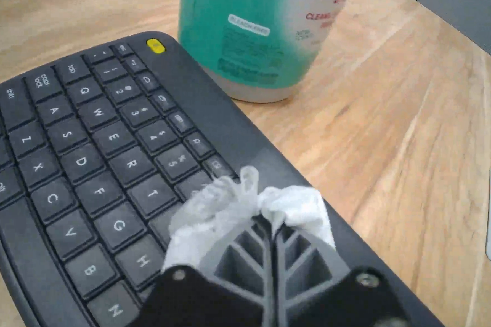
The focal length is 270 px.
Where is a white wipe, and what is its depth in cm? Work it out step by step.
Position in the image: (225, 204)
Endpoints: (169, 224), (323, 202)
Size in pixels = √((323 - 169)² + (224 - 202)²) = 156 px
Actual size ≈ 6.7 cm
Depth = focal length · actual size / size in pixels = 270 · 6.7 / 156 = 11.6 cm
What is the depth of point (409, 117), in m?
0.257
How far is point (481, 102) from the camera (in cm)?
35.8
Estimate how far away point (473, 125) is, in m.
0.303
